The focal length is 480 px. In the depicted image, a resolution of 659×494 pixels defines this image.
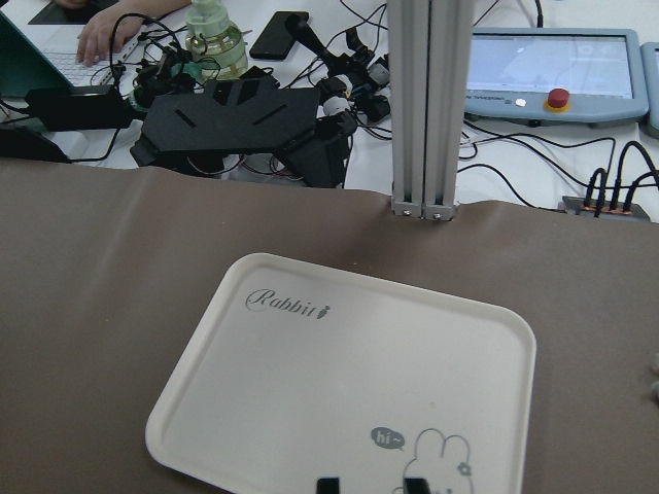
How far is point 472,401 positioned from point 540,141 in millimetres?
461

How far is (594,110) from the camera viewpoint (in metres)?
0.688

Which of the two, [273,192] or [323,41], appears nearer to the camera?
[273,192]

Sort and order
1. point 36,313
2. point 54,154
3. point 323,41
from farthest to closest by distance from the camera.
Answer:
point 323,41 → point 54,154 → point 36,313

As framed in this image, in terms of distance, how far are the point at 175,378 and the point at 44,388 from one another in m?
0.138

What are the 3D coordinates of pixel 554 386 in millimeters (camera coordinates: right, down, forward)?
(189, 119, 403)

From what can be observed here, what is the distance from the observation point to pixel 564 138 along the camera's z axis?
70.4 cm

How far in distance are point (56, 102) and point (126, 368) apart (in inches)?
23.38

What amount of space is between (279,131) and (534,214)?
0.321 meters

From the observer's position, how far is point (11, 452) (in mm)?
432

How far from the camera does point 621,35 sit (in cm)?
77.9

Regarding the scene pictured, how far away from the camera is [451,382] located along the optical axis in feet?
1.363

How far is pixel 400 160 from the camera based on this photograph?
460 millimetres

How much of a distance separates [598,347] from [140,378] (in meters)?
0.422

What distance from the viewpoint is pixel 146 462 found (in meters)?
0.411

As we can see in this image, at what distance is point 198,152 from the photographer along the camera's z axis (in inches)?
24.01

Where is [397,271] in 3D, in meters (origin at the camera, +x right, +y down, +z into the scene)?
(0.069, 0.026, 0.489)

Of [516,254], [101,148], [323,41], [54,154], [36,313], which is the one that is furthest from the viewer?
[323,41]

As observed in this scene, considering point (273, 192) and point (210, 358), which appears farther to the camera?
point (273, 192)

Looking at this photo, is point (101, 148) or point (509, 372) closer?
point (509, 372)

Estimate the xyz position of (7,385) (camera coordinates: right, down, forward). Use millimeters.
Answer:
(-322, 140, 473)

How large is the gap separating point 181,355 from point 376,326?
0.631 ft

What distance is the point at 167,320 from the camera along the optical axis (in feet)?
1.613
